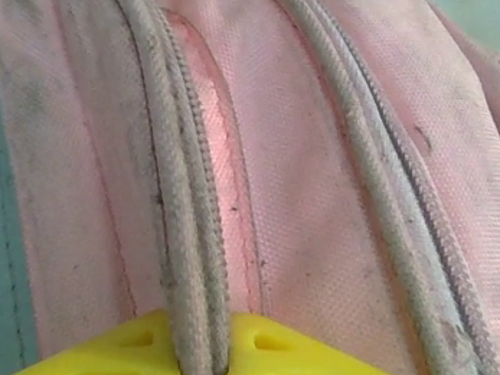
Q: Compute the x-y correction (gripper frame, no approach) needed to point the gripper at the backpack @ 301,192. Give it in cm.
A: Slide 1.6 cm to the right and 1.6 cm up.
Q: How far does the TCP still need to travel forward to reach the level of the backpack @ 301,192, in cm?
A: It's 2.2 cm.
